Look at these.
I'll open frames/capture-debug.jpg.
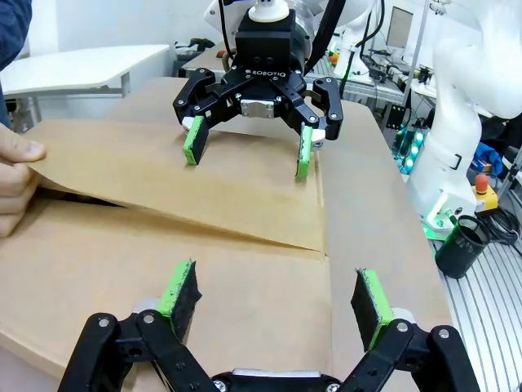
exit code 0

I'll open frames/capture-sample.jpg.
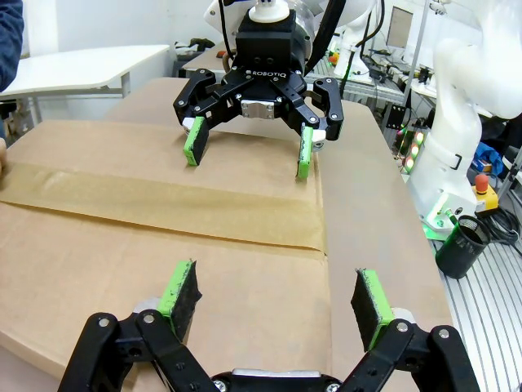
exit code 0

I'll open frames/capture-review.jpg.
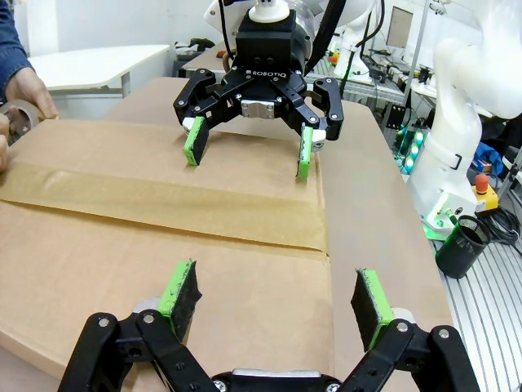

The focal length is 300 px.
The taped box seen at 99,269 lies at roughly 15 cm from the camera.
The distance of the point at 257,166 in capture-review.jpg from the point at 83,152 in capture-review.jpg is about 17 cm.
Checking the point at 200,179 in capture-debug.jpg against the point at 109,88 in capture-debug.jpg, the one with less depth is the point at 200,179 in capture-debug.jpg.
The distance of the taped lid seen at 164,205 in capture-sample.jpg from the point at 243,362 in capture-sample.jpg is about 12 cm.
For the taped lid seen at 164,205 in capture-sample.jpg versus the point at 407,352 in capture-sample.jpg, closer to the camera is the point at 407,352 in capture-sample.jpg.
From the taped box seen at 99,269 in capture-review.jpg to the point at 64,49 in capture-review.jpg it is 190 cm.
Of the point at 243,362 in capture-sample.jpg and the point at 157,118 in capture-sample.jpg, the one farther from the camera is the point at 157,118 in capture-sample.jpg.
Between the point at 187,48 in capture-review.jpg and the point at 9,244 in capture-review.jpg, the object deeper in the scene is the point at 187,48 in capture-review.jpg.
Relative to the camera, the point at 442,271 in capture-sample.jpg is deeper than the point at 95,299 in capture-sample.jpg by 36 cm.
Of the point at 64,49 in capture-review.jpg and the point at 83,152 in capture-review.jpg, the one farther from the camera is the point at 64,49 in capture-review.jpg.
